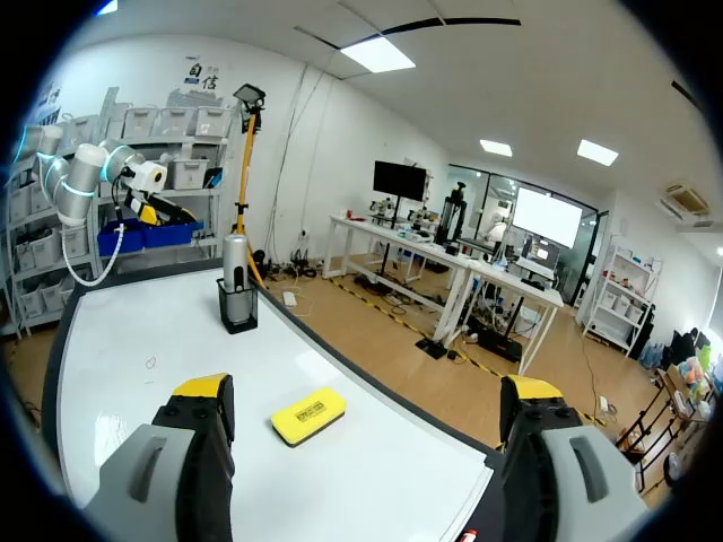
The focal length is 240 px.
depth check: the probe at (234, 261) vs the eraser at (310, 414), which is farther
(A) the probe (B) the eraser
(A) the probe
how far away is the surface at (205, 250) from the camera in this shot
(A) 1.89m (B) 3.12m
(A) 1.89m
need distance the probe at (234, 261) to the surface at (226, 364)
(A) 0.13m (B) 0.41m (C) 0.28m (D) 0.19m
(D) 0.19m
Find the real distance, not the image one, between the eraser at (310, 414) and the surface at (205, 250).
(A) 0.48m (B) 2.24m (C) 4.82m (D) 1.04m
(B) 2.24m
the camera and the surface at (201, 204) more than 4.2m apart?
(A) Yes (B) No
(B) No
